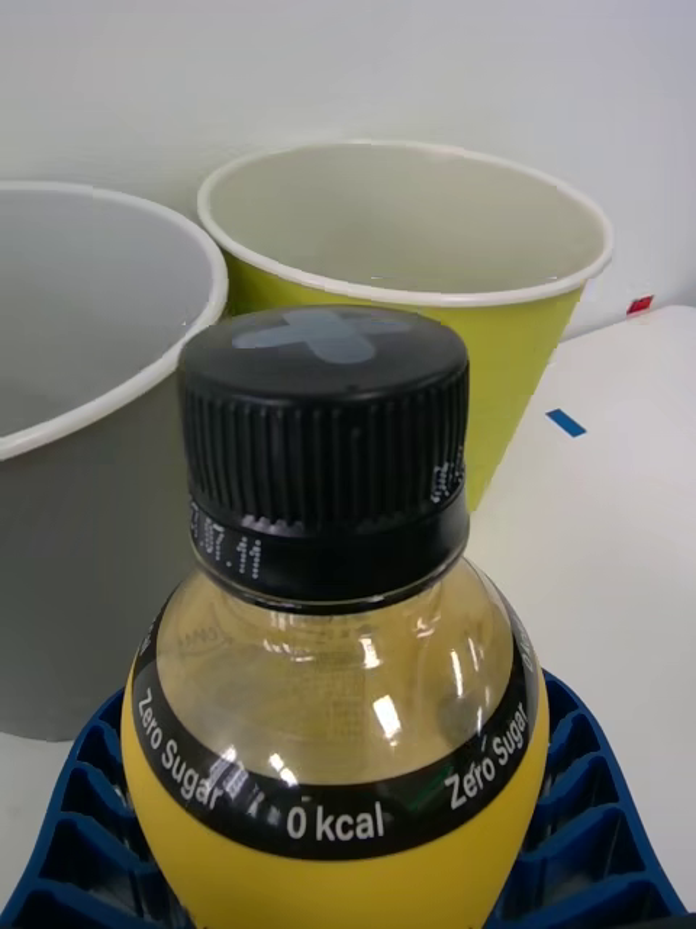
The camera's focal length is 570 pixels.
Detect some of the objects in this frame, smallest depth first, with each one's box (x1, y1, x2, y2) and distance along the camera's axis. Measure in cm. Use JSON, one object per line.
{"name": "gray bucket", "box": [0, 183, 228, 739], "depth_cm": 29.5}
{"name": "blue tape piece", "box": [547, 408, 587, 437], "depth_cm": 53.0}

